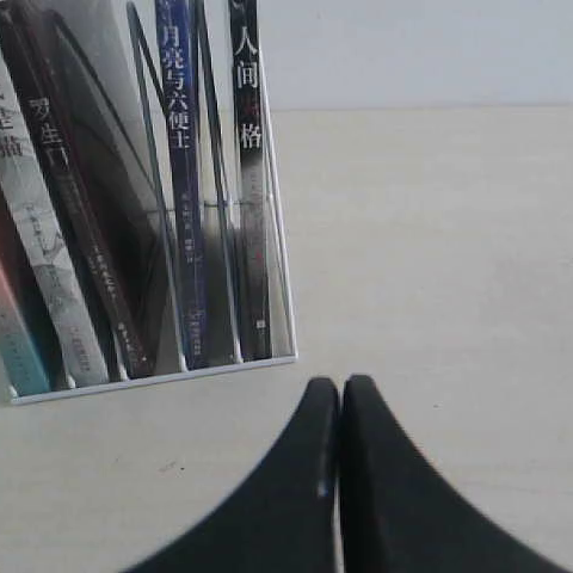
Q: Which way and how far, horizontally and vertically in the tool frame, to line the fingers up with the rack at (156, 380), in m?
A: Left 0.107 m, down 0.113 m
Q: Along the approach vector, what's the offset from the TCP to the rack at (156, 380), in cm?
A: About 19.9 cm
